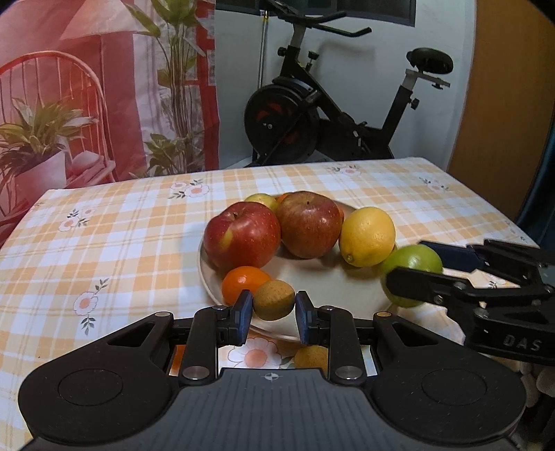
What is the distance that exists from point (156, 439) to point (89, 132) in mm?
683

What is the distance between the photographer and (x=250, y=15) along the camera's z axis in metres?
1.147

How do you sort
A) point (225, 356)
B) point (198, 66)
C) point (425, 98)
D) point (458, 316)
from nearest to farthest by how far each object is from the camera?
point (458, 316) < point (225, 356) < point (198, 66) < point (425, 98)

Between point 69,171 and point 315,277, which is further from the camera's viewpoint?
point 69,171

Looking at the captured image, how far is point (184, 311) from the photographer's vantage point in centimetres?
21.3

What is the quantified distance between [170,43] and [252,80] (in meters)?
0.925

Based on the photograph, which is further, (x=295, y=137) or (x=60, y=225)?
(x=295, y=137)

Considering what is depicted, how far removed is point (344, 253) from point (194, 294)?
0.145m

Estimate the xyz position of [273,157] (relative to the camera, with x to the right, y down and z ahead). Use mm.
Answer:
(9, -447, 1463)

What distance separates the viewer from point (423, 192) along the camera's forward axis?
0.396 metres

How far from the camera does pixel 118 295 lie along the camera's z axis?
8.60 inches

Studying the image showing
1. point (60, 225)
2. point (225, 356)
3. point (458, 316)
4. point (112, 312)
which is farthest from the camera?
point (60, 225)

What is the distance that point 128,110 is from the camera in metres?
0.577

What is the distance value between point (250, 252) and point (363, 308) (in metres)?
0.111

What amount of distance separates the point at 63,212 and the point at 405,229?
20.82 inches

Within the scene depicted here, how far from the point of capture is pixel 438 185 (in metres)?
0.424

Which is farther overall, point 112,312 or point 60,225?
point 60,225

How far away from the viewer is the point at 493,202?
2.055 ft

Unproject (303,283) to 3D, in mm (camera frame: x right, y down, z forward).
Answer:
(29, 45, 237)

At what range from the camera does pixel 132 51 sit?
0.491 metres

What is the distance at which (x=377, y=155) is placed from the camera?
1114mm

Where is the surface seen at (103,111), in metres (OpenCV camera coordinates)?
(-0.424, -0.312, 0.500)

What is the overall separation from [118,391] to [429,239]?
35.1cm
